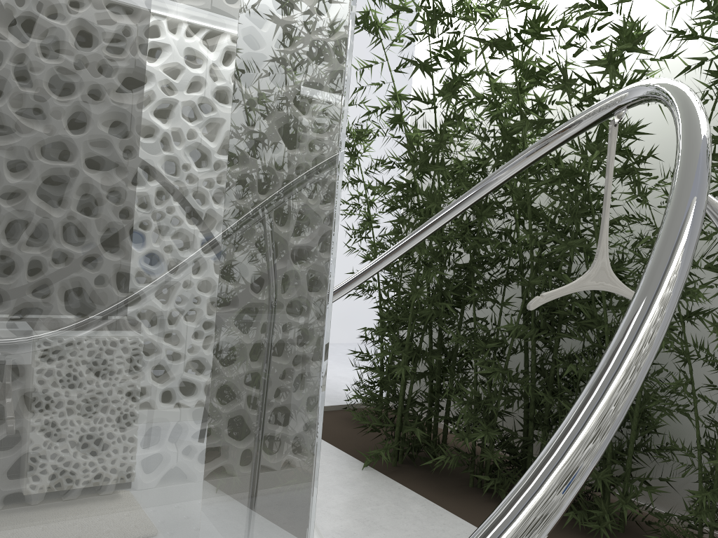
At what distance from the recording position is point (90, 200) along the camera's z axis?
4.32 ft

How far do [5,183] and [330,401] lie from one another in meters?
5.04

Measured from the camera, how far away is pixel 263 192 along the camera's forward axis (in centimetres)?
154

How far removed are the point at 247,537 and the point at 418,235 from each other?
4.76 feet

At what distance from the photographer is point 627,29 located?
135 inches

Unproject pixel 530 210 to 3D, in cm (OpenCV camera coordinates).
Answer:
(107, -37, 388)

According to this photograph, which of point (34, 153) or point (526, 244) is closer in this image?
point (34, 153)

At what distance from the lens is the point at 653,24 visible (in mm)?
4092

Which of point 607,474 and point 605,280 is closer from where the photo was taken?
point 605,280

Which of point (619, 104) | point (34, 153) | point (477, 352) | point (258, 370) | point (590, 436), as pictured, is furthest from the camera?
point (477, 352)

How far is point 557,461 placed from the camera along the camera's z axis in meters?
0.71

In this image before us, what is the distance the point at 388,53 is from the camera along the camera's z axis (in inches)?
400

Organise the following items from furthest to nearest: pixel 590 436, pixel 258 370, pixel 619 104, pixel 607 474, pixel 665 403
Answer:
1. pixel 607 474
2. pixel 665 403
3. pixel 619 104
4. pixel 258 370
5. pixel 590 436

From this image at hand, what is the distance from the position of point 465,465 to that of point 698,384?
1.69 m

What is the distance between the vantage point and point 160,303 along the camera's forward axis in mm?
1413

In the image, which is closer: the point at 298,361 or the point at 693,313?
the point at 298,361

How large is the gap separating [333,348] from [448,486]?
5348mm

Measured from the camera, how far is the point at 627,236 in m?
3.75

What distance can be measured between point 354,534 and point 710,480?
1849 millimetres

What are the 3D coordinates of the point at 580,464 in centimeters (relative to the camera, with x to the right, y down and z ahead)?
(25, 22, 72)

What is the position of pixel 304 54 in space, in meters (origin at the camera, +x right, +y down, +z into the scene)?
(-0.14, -0.55, 1.58)

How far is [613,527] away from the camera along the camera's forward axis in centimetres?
339

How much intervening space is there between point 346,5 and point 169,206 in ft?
2.36
